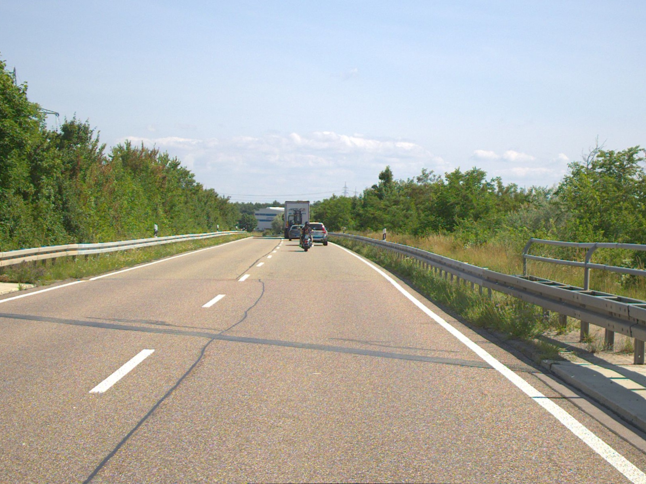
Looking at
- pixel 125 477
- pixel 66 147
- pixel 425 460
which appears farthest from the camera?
pixel 66 147

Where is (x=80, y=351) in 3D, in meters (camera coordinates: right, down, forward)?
(-2.81, 1.27, 16.05)

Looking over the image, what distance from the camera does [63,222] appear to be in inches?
2089

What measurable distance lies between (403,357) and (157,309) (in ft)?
28.7

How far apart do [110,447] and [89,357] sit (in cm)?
628

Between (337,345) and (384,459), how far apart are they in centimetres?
845

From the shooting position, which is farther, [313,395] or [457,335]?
[457,335]

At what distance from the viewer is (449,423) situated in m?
10.5

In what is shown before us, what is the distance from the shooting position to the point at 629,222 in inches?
1817

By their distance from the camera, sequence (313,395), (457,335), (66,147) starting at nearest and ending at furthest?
(313,395) < (457,335) < (66,147)

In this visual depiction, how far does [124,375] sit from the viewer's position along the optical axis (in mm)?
13582

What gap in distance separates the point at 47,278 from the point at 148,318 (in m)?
9.49

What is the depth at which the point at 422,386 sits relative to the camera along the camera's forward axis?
42.5 feet

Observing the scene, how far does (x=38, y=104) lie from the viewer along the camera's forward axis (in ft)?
146

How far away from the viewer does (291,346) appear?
674 inches

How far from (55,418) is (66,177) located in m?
44.2

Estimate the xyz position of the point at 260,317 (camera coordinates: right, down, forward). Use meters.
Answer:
(-1.00, 1.20, 22.06)

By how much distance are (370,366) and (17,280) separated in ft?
57.2

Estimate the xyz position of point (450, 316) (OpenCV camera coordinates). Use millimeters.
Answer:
(2137, 1241, 23129)

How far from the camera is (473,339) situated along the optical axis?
60.3ft

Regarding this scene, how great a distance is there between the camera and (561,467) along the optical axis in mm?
8654

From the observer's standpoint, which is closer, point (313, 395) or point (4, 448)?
point (4, 448)

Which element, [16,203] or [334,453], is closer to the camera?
[334,453]
